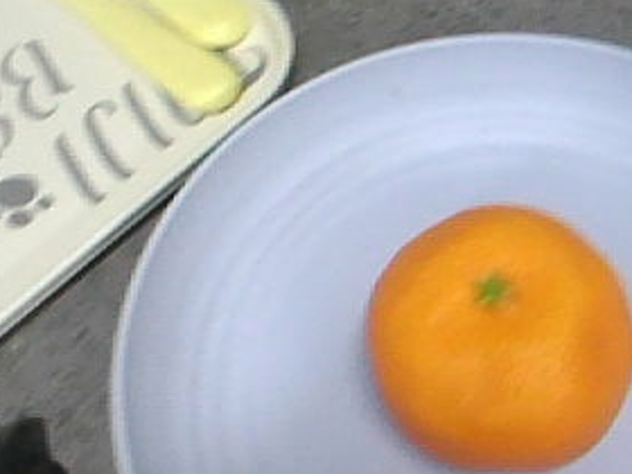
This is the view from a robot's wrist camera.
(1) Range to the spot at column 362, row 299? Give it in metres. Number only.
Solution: 0.341
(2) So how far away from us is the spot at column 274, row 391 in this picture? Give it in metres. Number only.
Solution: 0.328
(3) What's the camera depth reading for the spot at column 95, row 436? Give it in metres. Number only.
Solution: 0.331
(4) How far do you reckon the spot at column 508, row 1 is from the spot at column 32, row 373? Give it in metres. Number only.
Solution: 0.204
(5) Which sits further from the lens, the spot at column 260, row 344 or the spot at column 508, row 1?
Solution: spot at column 508, row 1
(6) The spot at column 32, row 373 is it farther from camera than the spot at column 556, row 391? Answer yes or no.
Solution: yes
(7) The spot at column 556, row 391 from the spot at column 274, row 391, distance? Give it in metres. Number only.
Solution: 0.096
